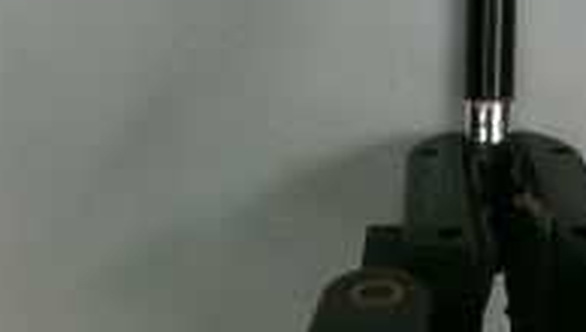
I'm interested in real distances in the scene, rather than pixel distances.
The direct distance between the spot at pixel (285, 239) and the spot at pixel (155, 49) works out to 36 millimeters.
In camera coordinates, the spot at pixel (218, 200) has a depth of 110 millimeters.
Looking through the camera, the spot at pixel (155, 49) is about 107 millimeters away.
The real-world distance between the spot at pixel (490, 55) and the spot at pixel (31, 67) is approximately 70 millimeters.
The distance from the camera to the spot at pixel (490, 55) comes out to 95 millimeters.
